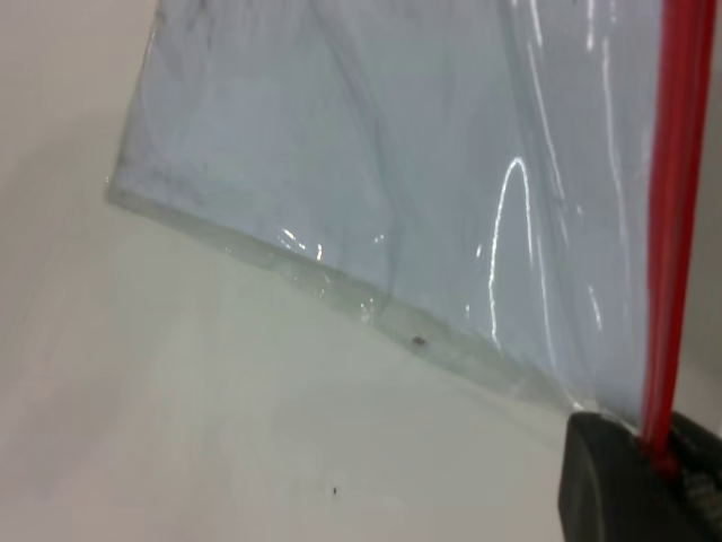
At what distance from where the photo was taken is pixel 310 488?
0.19 metres

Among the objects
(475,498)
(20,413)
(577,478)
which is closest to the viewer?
(577,478)

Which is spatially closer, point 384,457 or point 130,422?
point 384,457

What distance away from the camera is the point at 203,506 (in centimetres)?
20.4

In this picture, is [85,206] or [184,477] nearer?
[184,477]

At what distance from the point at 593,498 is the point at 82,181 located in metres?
0.24

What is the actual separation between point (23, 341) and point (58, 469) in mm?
57

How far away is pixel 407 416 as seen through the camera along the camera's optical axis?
0.582 ft

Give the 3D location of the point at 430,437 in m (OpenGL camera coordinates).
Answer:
(0.019, -0.040, -0.173)

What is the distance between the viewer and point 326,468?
18.5 cm

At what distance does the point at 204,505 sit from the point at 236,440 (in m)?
0.02

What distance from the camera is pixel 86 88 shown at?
11.62 inches

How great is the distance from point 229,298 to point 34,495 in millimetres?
103

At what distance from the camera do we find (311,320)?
0.662 ft

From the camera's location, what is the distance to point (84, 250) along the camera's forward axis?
0.27 meters

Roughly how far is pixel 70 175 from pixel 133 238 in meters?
0.06

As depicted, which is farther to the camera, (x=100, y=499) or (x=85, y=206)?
(x=85, y=206)

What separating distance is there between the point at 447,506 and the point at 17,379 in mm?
183

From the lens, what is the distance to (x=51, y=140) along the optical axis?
0.30 meters

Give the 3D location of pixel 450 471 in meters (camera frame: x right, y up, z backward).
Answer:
(0.023, -0.047, -0.167)

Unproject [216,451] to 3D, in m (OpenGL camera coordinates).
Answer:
(-0.042, -0.052, -0.206)

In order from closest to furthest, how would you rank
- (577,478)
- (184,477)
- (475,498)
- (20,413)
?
(577,478) → (475,498) → (184,477) → (20,413)

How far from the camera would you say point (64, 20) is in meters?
0.32
